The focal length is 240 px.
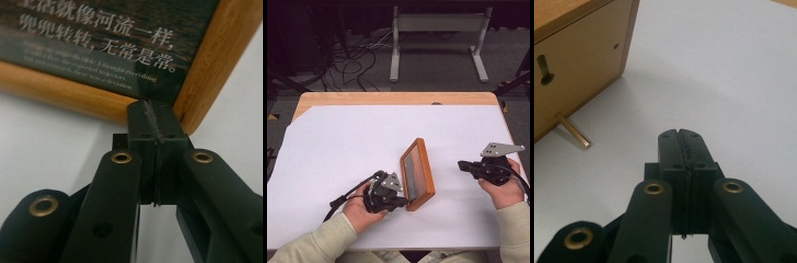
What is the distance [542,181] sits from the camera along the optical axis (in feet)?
0.620

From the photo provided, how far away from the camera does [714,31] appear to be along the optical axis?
30.7 cm

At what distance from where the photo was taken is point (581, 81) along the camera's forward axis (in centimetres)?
20.0

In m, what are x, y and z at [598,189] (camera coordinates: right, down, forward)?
(-0.053, 0.045, 0.184)

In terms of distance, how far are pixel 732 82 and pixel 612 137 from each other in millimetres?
135

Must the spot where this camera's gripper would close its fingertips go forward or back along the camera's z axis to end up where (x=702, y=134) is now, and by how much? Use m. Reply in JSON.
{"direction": "forward", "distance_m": 0.099}

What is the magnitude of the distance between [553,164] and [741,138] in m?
0.162

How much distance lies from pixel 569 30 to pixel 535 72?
35 millimetres

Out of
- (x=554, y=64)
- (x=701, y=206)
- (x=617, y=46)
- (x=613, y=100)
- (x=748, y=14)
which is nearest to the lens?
(x=701, y=206)

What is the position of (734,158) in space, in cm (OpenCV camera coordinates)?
(5.6, 2.2, 19.7)

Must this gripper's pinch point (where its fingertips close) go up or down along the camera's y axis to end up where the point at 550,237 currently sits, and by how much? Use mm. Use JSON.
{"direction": "down", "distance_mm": 68}

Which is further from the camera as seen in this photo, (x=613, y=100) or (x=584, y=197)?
(x=613, y=100)

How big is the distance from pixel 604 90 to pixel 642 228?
213mm

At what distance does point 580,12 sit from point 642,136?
10.8cm

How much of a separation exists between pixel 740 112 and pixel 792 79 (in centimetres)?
7.4

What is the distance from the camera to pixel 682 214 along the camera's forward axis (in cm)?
7.7

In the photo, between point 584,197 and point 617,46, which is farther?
point 617,46

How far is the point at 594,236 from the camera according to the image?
5.5 centimetres

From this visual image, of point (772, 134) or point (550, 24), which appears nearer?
point (550, 24)

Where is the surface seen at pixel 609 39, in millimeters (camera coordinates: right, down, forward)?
(-45, -73, 187)

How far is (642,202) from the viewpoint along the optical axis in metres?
0.063

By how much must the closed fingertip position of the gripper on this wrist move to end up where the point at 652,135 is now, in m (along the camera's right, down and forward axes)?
(-0.016, -0.003, 0.100)

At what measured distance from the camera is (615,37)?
7.63 inches

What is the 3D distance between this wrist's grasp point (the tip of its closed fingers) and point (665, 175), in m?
0.038

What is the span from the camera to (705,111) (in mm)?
227

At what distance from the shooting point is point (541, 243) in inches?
6.33

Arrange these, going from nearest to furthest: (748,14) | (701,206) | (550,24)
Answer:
(701,206) < (550,24) < (748,14)
